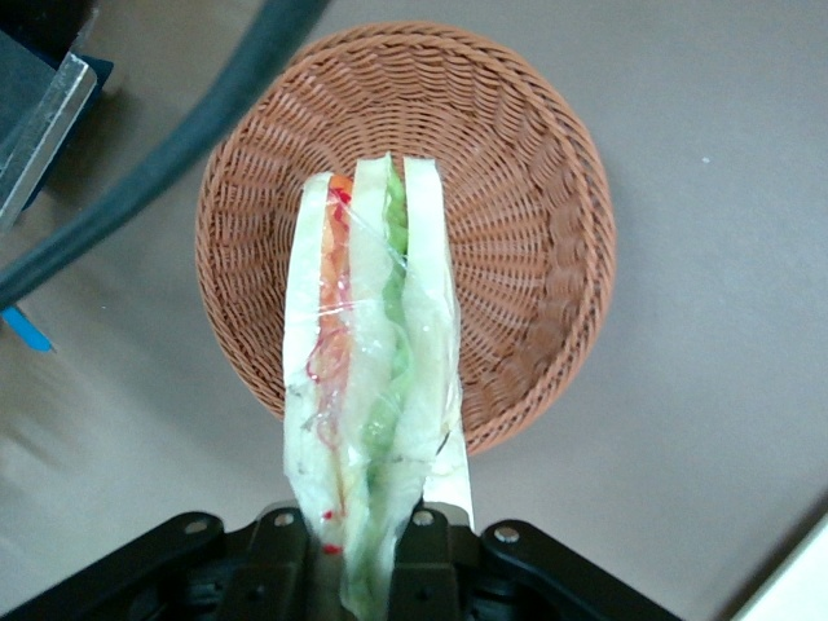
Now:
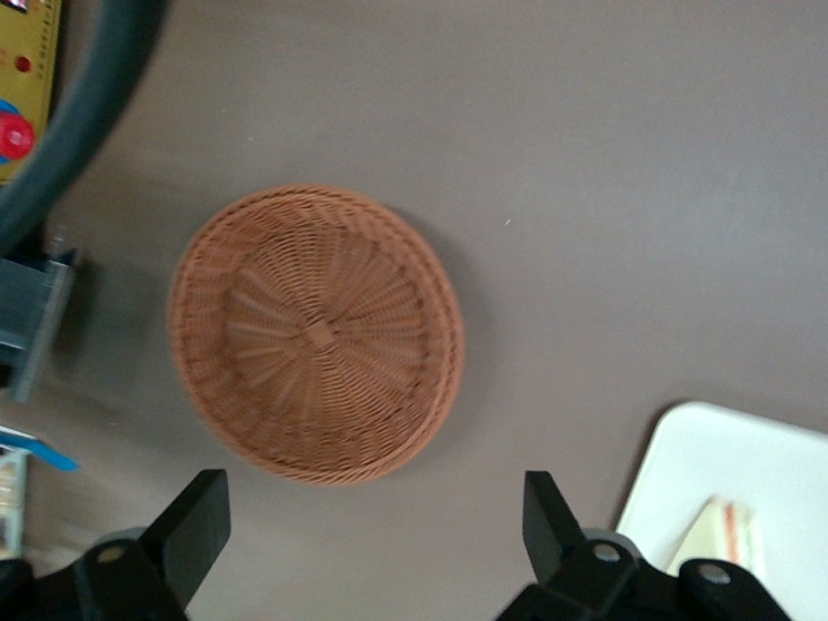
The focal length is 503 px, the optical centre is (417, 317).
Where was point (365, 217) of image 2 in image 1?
[513, 95]
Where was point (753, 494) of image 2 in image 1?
out of view
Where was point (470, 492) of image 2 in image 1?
[534, 517]
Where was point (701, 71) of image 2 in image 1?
out of view
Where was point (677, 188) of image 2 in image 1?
out of view
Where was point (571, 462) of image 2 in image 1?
[689, 517]
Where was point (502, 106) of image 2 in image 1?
out of view
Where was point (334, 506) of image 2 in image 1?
hidden
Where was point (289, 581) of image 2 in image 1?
hidden
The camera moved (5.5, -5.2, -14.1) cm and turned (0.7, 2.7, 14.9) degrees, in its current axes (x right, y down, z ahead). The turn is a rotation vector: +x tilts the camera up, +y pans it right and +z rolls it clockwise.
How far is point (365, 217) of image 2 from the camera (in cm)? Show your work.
Match in image 1: (513, 95)
Lens distortion: small
Without the rotation = (513, 95) rotated by (-0.7, -2.7, -14.9) degrees = (430, 89)
Shift in y = 89 - 217 = -128 px
Pixels from centre = 89 - 317 = -228 px
Depth = (focal length * move down - pixels from centre * move ahead) / shift = (503 * (-5.2) - (-228) * (-14.1)) / (-128) = (-2615.6 - 3214.8) / (-128) = -5830.4 / (-128) = 45.5 cm
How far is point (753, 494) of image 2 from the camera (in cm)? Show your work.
Match in image 1: out of view, so can't triangulate
Depth ≈ 48.6 cm
